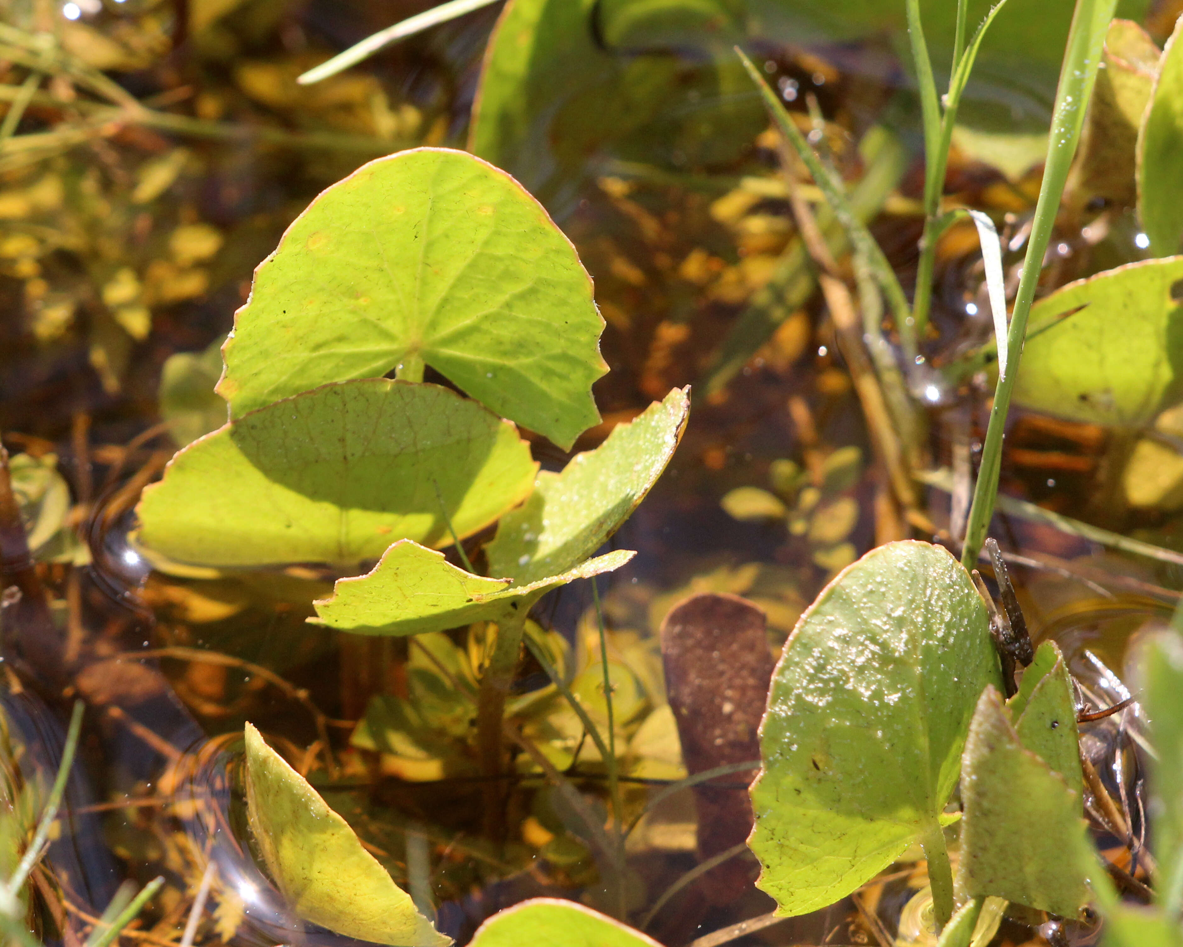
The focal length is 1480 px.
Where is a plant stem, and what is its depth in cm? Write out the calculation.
Pixel: (496, 705)
Endpoints: (486, 829), (515, 604)
Size in the image = √((515 − 486)² + (829 − 604)²) = 227 px
Physical size ≈ 2.2 cm
Depth = focal length × physical size ÷ size in the image = 1480 × 2.2 ÷ 227 = 14.3 cm
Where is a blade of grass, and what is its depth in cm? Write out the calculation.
Pixel: (839, 207)
Endpoints: (737, 46), (915, 356)
Size in the image = √((915 − 737)² + (356 − 46)²) = 357 px
Physical size ≈ 4.0 cm
Depth = focal length × physical size ÷ size in the image = 1480 × 4.0 ÷ 357 = 16.6 cm
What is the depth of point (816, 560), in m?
0.161
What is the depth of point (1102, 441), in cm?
16.4
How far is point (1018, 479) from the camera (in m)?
0.163
